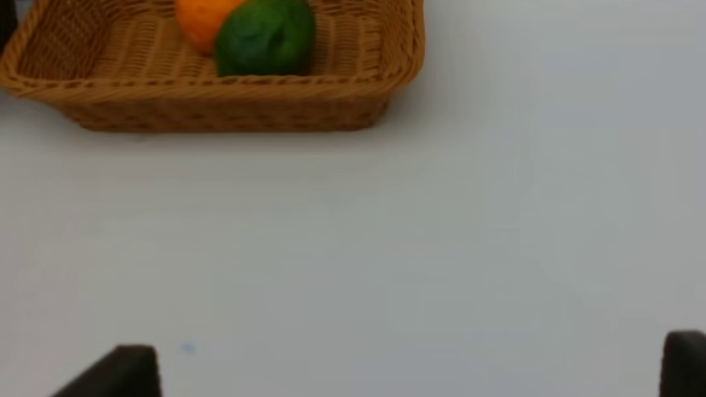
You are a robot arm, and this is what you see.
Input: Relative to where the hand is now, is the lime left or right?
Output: Left.
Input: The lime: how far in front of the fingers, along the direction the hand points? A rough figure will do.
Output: About 428 mm.
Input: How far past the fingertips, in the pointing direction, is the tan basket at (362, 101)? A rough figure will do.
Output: About 397 mm.
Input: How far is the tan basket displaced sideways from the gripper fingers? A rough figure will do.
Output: Left: 9 mm.
